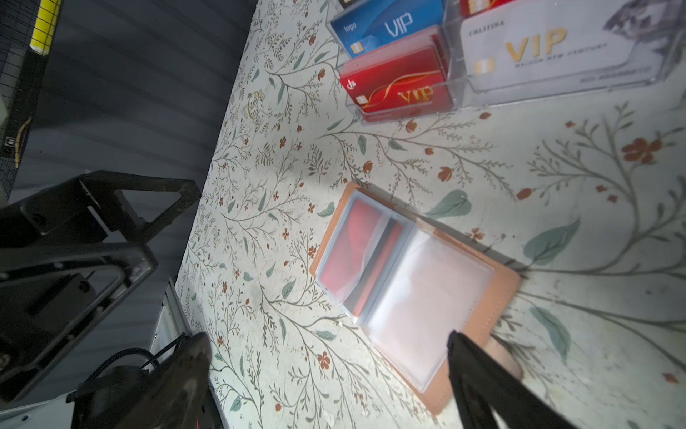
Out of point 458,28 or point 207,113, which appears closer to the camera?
point 458,28

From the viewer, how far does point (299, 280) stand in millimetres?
288

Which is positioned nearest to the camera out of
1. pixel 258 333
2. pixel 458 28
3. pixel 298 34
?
pixel 458 28

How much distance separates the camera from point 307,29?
38.1 centimetres

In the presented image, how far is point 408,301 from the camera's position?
0.594ft

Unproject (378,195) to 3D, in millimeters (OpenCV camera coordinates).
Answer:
(46, -13, 233)

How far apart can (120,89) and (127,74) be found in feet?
0.10

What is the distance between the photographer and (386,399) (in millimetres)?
191

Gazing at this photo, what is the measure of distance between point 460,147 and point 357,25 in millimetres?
125

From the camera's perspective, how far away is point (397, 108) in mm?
217

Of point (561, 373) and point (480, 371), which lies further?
point (561, 373)

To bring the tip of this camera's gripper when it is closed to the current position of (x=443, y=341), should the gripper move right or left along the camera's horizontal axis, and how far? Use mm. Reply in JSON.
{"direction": "right", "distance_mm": 77}

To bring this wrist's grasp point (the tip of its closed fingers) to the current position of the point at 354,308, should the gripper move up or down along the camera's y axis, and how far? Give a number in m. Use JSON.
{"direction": "down", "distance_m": 0.030}

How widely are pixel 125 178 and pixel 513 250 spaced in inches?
11.23

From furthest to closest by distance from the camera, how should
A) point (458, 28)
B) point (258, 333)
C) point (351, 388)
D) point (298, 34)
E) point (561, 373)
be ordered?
1. point (298, 34)
2. point (258, 333)
3. point (351, 388)
4. point (458, 28)
5. point (561, 373)

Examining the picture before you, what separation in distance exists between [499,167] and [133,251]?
22.1 centimetres

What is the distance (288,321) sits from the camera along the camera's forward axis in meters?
0.29

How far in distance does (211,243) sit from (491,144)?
0.49m

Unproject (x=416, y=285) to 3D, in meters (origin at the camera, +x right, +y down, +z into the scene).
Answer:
(0.064, 0.053, 0.180)

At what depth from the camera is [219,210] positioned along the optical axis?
0.49 metres

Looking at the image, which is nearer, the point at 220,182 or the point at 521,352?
the point at 521,352

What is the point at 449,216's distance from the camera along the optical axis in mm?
183

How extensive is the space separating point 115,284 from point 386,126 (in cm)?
23.1

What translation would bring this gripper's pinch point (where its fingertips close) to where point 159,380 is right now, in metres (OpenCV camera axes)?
(-0.049, -0.004, -0.025)

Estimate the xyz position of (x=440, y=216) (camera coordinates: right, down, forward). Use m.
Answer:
(0.086, 0.005, 0.188)

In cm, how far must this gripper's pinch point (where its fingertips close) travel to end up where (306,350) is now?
19.0

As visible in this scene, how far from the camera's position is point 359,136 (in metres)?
0.26
